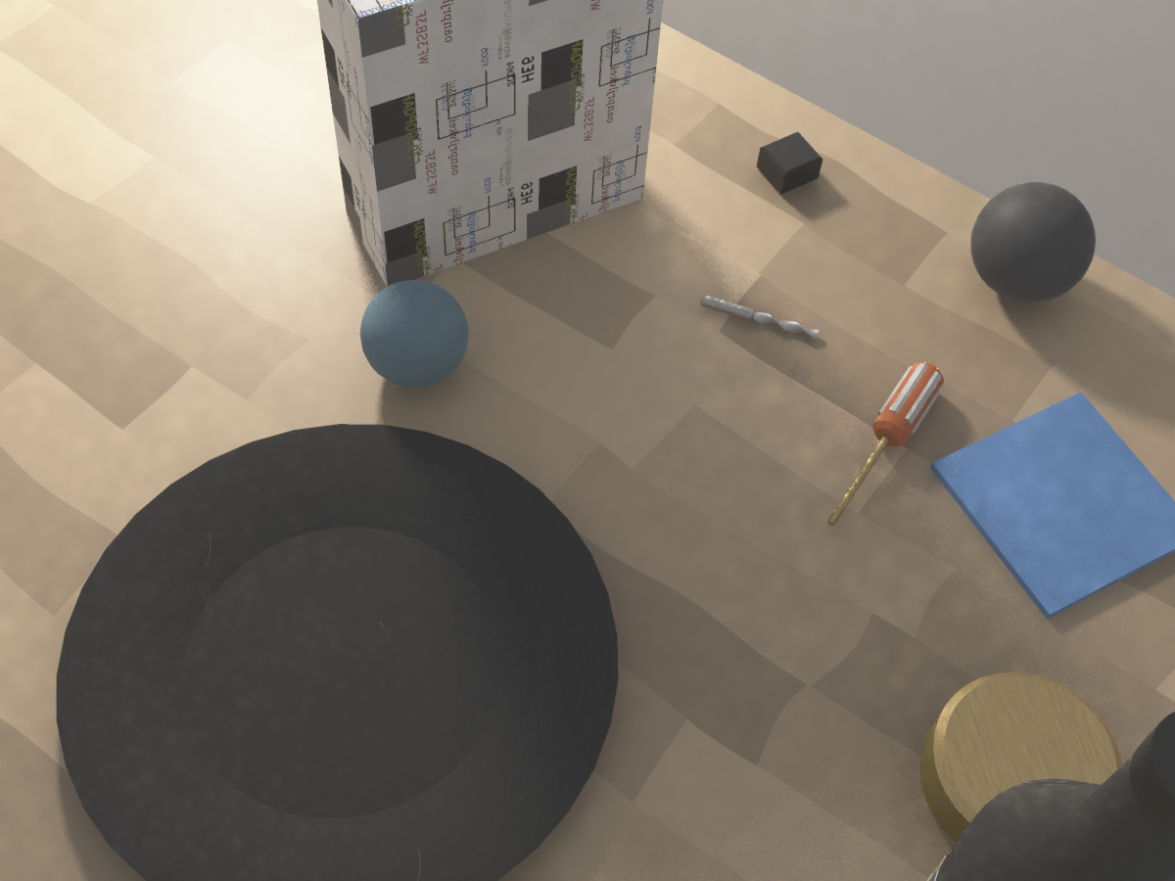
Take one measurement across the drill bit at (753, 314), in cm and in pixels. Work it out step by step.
Physical size ≈ 6.7 cm
Edge pixels: (701, 299), (816, 334)
Apparent size = √((816 − 701)² + (334 − 299)²) = 120 px
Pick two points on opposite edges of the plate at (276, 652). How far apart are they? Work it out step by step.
Physical size ≈ 26.0 cm
Edge pixels: (61, 652), (617, 652)
Apparent size = 617 − 61 = 556 px
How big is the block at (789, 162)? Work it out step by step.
Physical size ≈ 3.2 cm
Edge pixels: (763, 174), (814, 151)
Apparent size = √((814 − 763)² + (174 − 151)²) = 56 px
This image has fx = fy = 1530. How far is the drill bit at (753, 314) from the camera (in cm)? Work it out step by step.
Distance = focal length × physical size ÷ apparent size = 1530 × 6.7 ÷ 120 = 85.4 cm
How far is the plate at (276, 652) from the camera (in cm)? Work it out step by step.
Distance = focal length × physical size ÷ apparent size = 1530 × 26.0 ÷ 556 = 71.5 cm
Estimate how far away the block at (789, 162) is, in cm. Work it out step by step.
Distance = focal length × physical size ÷ apparent size = 1530 × 3.2 ÷ 56 = 87.4 cm
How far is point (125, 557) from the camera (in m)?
0.743
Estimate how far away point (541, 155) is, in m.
0.826
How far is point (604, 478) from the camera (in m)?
0.794
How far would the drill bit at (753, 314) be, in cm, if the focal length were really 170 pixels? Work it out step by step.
Distance = focal length × physical size ÷ apparent size = 170 × 6.7 ÷ 120 = 9.5 cm
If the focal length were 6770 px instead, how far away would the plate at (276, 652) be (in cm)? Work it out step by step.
Distance = focal length × physical size ÷ apparent size = 6770 × 26.0 ÷ 556 = 316.6 cm
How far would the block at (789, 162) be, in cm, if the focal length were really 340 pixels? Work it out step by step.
Distance = focal length × physical size ÷ apparent size = 340 × 3.2 ÷ 56 = 19.4 cm
